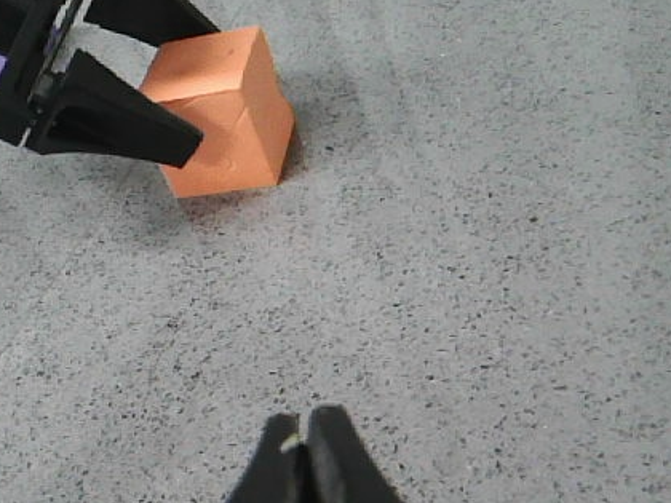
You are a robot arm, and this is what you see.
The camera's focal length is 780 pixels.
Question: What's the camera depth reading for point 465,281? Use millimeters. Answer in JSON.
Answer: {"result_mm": 332}

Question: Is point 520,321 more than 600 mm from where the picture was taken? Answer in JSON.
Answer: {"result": false}

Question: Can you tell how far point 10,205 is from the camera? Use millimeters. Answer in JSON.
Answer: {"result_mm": 466}

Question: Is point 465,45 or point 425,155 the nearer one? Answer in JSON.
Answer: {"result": "point 425,155"}

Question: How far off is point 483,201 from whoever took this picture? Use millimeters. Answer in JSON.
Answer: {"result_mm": 365}

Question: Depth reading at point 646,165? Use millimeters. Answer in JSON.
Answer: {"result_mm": 356}

